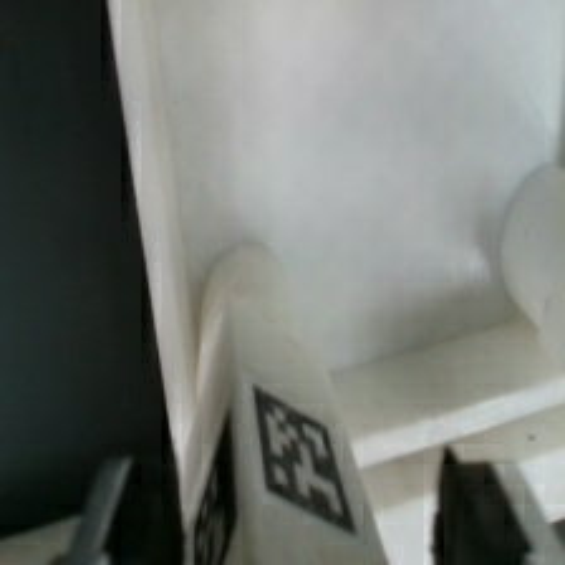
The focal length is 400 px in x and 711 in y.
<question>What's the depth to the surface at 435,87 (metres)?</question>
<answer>0.144 metres.</answer>
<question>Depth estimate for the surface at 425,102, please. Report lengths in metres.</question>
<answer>0.145 metres.</answer>
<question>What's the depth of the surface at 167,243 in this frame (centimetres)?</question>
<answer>11.5 centimetres.</answer>
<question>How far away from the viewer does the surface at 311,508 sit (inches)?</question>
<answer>3.2 inches.</answer>
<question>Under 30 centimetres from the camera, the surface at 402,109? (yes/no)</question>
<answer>Yes.</answer>
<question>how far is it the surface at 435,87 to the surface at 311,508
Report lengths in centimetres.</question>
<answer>10.2 centimetres.</answer>
